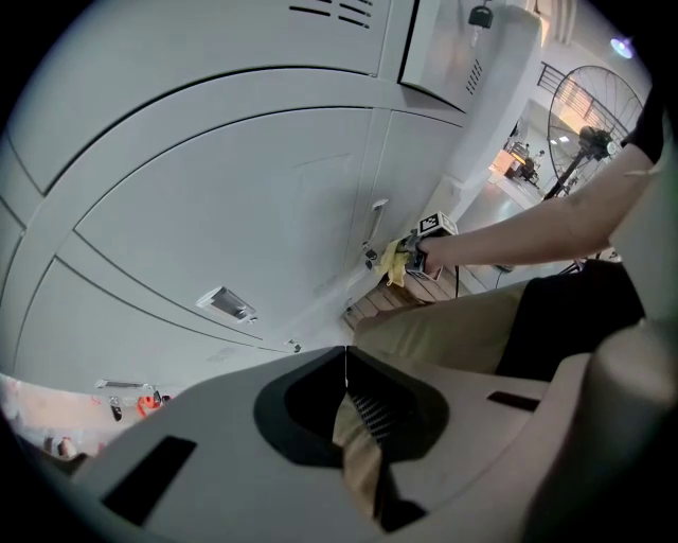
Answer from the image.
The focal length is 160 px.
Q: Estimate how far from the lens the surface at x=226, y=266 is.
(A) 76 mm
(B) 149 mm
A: (B) 149 mm
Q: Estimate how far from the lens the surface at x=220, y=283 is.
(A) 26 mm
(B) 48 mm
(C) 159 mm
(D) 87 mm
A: (C) 159 mm
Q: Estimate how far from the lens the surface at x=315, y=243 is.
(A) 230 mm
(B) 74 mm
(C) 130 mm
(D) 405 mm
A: (A) 230 mm
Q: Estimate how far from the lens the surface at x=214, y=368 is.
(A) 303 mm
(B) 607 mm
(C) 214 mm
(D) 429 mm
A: (A) 303 mm
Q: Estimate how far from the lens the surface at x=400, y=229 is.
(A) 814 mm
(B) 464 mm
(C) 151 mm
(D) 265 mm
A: (B) 464 mm
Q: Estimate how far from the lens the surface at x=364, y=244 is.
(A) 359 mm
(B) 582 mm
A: (A) 359 mm
